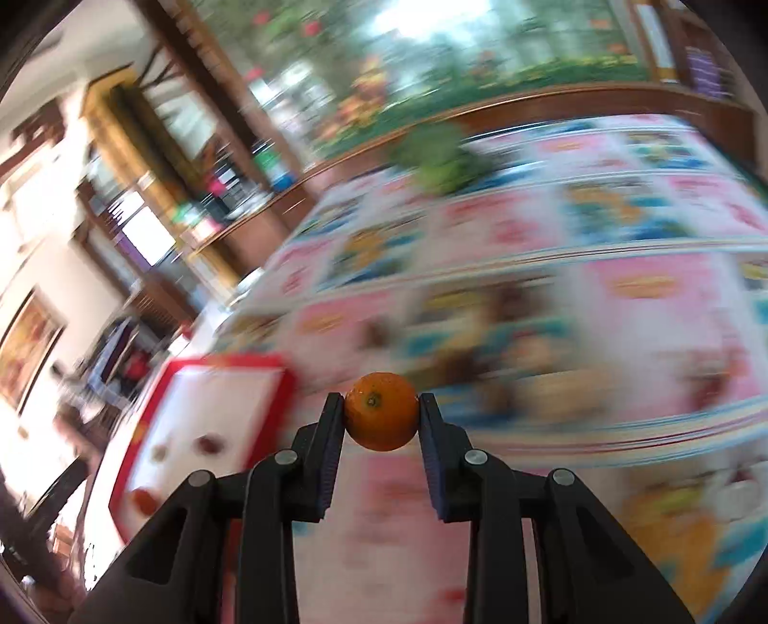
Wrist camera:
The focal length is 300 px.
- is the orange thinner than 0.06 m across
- Yes.
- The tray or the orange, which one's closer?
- The orange.
